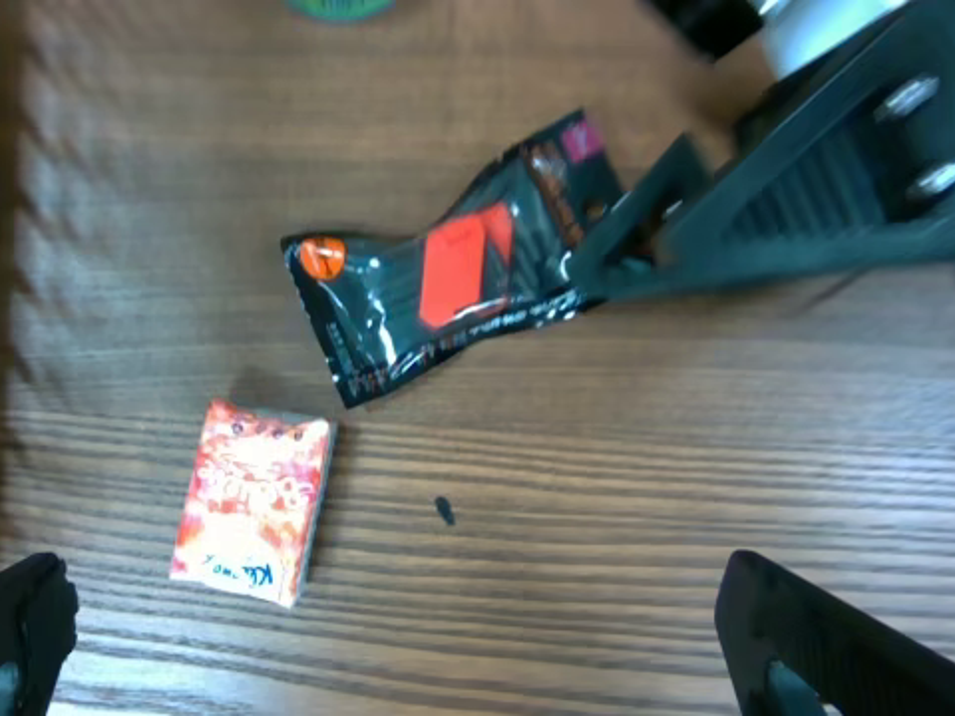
For this frame, decide whether the end effector is aligned with the small red packet near [257, 490] to within 3.9 cm.
a) No b) Yes
a)
Report the distance the small red packet near [257, 490] lies ahead of the fingertips along the gripper's heading.
a) 12.8 cm b) 9.0 cm
a)
